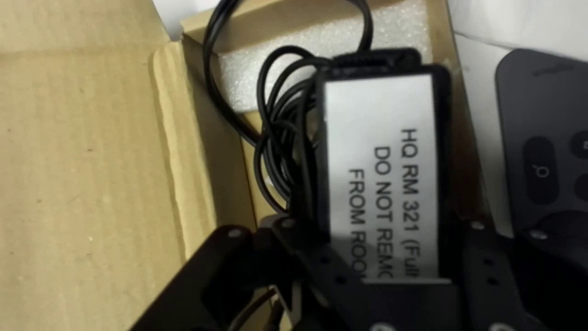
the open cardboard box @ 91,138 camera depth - 15 cm
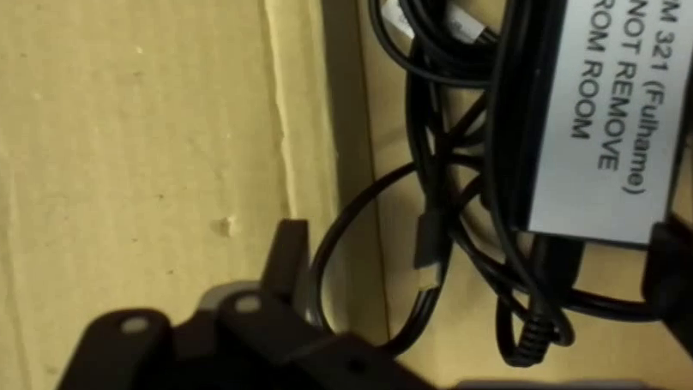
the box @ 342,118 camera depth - 21 cm
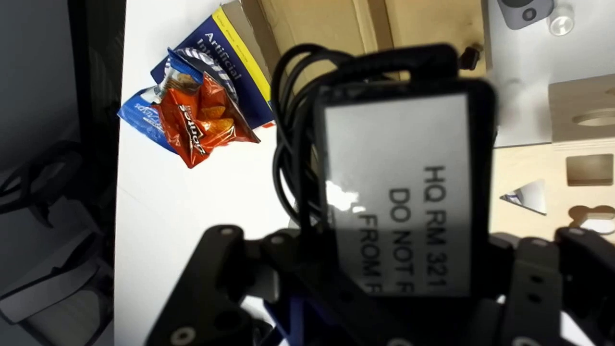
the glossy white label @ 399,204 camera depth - 11 cm
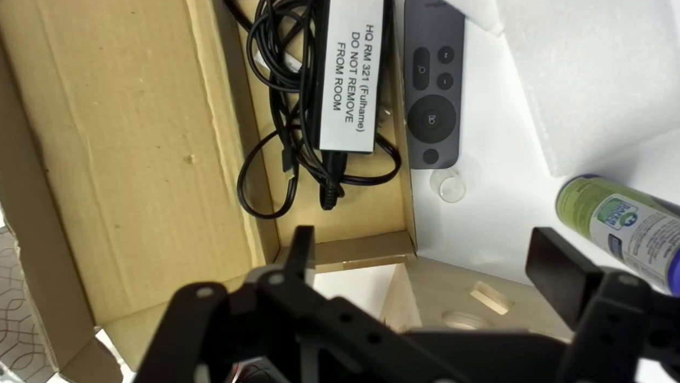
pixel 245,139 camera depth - 31 cm
